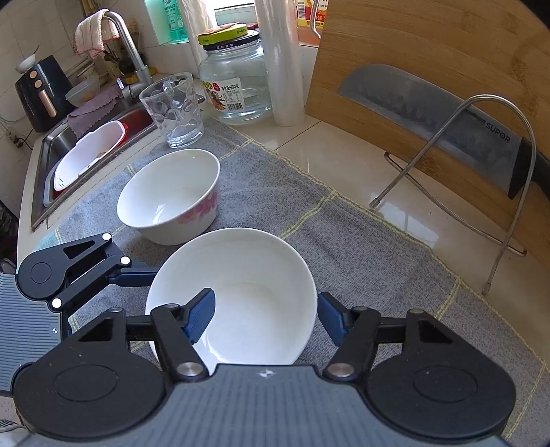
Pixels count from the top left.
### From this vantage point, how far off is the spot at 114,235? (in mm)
Somewhere near 268 mm.

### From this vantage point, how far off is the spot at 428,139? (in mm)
Somewhere near 165 mm.

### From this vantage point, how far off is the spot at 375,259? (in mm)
Somewhere near 205 mm.

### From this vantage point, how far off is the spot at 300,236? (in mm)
Somewhere near 229 mm.

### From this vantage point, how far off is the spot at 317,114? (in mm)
Somewhere near 241 mm.

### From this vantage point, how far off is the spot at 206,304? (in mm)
Somewhere near 114 mm.

